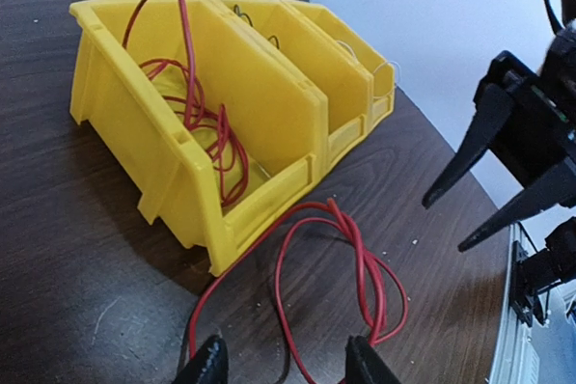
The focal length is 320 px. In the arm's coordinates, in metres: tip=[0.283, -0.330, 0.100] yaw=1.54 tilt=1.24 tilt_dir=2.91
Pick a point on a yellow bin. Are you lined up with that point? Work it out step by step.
Yellow bin: at (308, 52)
Where the gripper would land if it went straight down: (202, 379)
Gap right in the image ≈ 0.039 m
Gap up in the image ≈ 0.301 m
Image right, in the arm's axes = (cos(yaw), sin(yaw)) = (cos(1.54), sin(1.54)) = (0.031, 1.000)
Image up, in the arm's axes = (-sin(yaw), cos(yaw)) = (-1.000, 0.031)
Move = gap right · image right + gap up · image up = 0.039 · (0.031, 1.000) + 0.301 · (-1.000, 0.031) = (-0.300, 0.048) m
New position = tip + move = (0.283, -0.330) + (-0.300, 0.048) = (-0.017, -0.282) m
Length of the move = √((-0.300)² + 0.048²) = 0.304 m
Lined up (within 0.02 m)? 0.304 ≥ 0.02, so no
